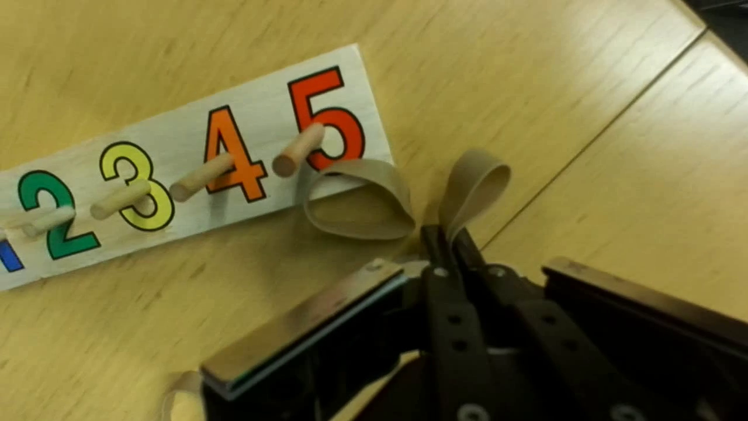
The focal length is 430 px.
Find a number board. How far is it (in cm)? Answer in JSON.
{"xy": [262, 138], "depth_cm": 17.5}
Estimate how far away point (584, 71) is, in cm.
16.6
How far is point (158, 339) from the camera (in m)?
0.23
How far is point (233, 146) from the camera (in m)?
0.18
